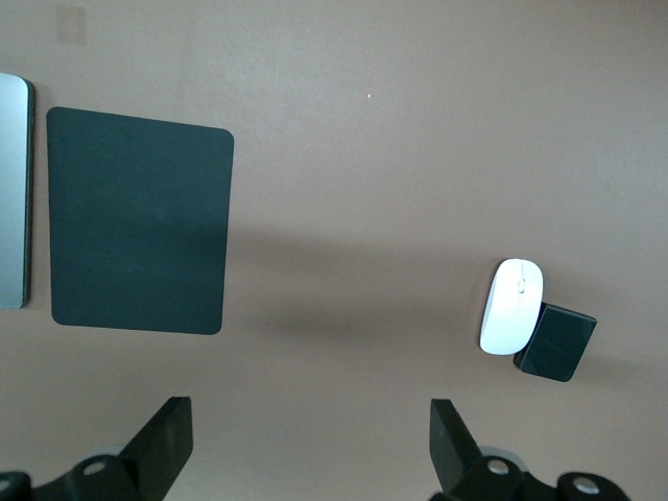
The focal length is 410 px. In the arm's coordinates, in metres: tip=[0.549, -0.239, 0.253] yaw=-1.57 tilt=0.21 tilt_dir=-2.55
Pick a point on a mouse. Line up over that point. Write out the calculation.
Mouse: at (516, 292)
Where the gripper would land: (297, 251)
Offset right in the picture ≈ 0.233 m
Offset up in the picture ≈ -0.052 m
Picture right, in the arm's axes = (cos(yaw), sin(yaw)) = (cos(-1.57), sin(-1.57)) = (0.001, -1.000)
Picture up, in the arm's axes = (-sin(yaw), cos(yaw)) = (1.000, 0.001)
Move = offset right × picture right + offset up × picture up = 0.233 × (0.001, -1.000) + (-0.052) × (1.000, 0.001) = (-0.052, -0.233) m
Target = tip + move = (0.549, -0.239) + (-0.052, -0.233) = (0.497, -0.472) m
Length of the move = √((-0.052)² + (-0.233)²) = 0.239 m
Lined up already (within 0.02 m)? 0.239 ≥ 0.02, so no
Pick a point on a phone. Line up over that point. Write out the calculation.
Phone: at (17, 93)
Where the gripper would land: (297, 251)
Offset right in the picture ≈ -0.232 m
Offset up in the picture ≈ 0.153 m
Picture right, in the arm's axes = (cos(yaw), sin(yaw)) = (cos(-1.57), sin(-1.57)) = (0.001, -1.000)
Picture up, in the arm's axes = (-sin(yaw), cos(yaw)) = (1.000, 0.001)
Move = offset right × picture right + offset up × picture up = -0.232 × (0.001, -1.000) + 0.153 × (1.000, 0.001) = (0.153, 0.232) m
Target = tip + move = (0.549, -0.239) + (0.153, 0.232) = (0.702, -0.007) m
Length of the move = √(0.153² + 0.232²) = 0.278 m
Lined up already (within 0.02 m)? 0.278 ≥ 0.02, so no
